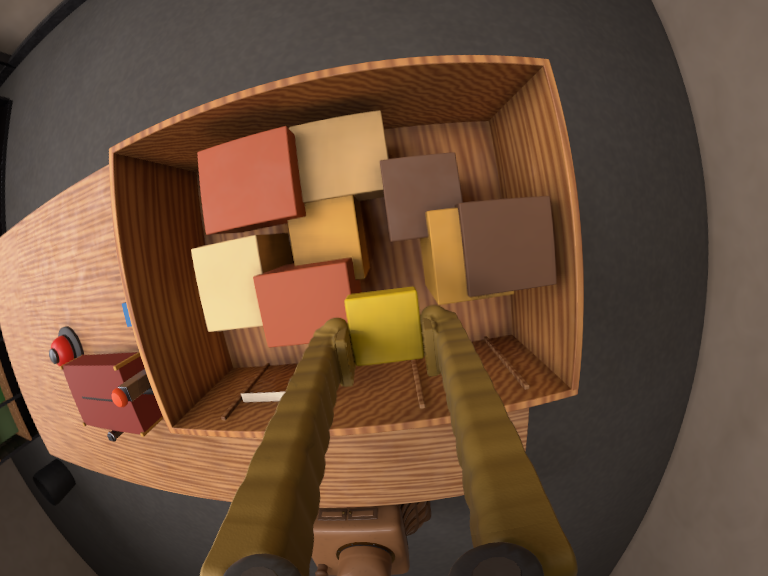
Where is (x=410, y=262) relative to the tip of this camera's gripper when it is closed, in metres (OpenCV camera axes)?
(0.046, -0.085, 0.361)

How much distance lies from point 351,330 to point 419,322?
47 mm

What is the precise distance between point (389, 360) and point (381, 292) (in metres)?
0.048

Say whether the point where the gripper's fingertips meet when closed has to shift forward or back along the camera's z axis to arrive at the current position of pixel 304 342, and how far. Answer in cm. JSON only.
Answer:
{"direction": "forward", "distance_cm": 15.1}

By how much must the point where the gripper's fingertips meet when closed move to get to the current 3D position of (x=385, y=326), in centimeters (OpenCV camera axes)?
(-0.1, -1.2, -1.2)

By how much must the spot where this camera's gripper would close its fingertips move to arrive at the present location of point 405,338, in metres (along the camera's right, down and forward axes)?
(0.012, -0.003, -0.010)

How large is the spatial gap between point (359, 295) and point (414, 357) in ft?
0.191

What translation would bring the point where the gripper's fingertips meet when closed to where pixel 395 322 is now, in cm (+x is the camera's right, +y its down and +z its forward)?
(0.5, -1.5, -1.2)

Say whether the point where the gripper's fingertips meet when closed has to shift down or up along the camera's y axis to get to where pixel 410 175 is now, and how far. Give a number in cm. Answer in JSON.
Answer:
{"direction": "up", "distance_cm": 17.4}

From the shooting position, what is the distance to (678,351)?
1465mm

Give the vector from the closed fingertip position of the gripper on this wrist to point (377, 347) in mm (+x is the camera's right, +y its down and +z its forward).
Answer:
(-7, 3, -9)

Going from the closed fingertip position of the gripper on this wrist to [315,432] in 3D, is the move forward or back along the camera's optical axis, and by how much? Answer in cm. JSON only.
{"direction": "back", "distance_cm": 11.8}

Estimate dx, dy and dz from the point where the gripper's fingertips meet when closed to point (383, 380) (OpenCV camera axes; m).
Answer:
(-0.003, 0.113, 0.280)

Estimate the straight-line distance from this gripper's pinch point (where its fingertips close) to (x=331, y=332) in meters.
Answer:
0.042

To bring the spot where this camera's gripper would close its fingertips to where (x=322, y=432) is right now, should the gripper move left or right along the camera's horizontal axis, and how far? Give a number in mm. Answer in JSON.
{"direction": "left", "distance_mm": 29}

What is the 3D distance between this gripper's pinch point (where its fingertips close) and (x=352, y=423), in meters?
0.221

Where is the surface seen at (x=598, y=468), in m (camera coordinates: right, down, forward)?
(1.475, 1.241, 1.623)

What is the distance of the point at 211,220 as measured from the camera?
14.62 inches

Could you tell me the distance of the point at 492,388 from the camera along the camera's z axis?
0.117 m

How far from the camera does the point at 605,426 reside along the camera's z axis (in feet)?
5.100
